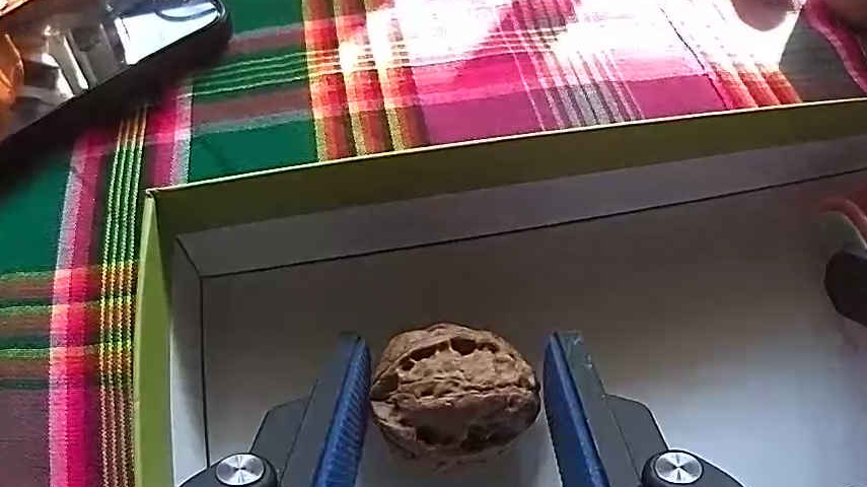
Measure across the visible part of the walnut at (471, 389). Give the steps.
Physical span ≈ 2.9 cm
Opposite edges: (374, 411), (534, 376)
Span in pixels = √((534 - 374)² + (411 - 376)²) = 164 px
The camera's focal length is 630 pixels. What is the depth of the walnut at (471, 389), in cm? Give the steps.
Distance = focal length × physical span / span in pixels = 630 × 2.9 / 164 = 11.1 cm
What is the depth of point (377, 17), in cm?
19.6
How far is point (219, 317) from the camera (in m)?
0.134
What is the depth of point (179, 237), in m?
0.126
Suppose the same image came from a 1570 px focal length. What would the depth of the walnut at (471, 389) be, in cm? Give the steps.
Distance = focal length × physical span / span in pixels = 1570 × 2.9 / 164 = 27.8 cm
